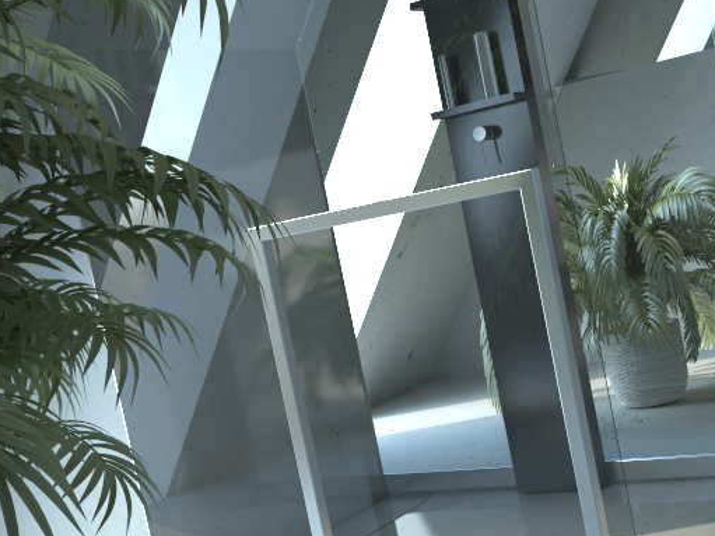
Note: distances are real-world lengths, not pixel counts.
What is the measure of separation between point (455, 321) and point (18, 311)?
1.16 m

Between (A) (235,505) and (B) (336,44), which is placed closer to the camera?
(B) (336,44)

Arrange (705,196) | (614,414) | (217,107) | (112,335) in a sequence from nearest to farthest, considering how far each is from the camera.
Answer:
(112,335) → (217,107) → (705,196) → (614,414)

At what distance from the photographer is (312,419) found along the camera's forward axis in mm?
2610

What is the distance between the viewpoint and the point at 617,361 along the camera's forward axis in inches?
130

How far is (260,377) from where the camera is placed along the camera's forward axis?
8.76 ft

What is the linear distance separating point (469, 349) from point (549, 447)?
0.24 metres

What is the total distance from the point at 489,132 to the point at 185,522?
3.93 feet

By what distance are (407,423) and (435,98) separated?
0.65 m

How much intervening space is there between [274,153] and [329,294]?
12.3 inches

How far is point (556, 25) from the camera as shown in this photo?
326 centimetres

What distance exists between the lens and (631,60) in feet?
10.4

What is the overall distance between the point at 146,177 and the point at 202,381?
4.75ft

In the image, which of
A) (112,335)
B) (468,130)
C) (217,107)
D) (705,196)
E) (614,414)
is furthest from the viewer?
(614,414)

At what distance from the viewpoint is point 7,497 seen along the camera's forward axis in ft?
3.45

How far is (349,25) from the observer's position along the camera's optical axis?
7.95ft

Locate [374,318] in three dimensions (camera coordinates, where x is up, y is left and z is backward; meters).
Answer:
(-0.10, -0.03, -2.49)

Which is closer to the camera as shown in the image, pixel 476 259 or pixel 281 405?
pixel 476 259

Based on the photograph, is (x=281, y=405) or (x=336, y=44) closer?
(x=336, y=44)

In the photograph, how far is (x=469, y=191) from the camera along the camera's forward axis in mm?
2186

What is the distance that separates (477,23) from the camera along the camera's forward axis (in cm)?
227

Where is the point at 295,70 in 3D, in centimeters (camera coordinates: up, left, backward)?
(39, 12, -251)

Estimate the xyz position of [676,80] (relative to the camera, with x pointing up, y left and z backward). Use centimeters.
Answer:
(47, -79, -311)
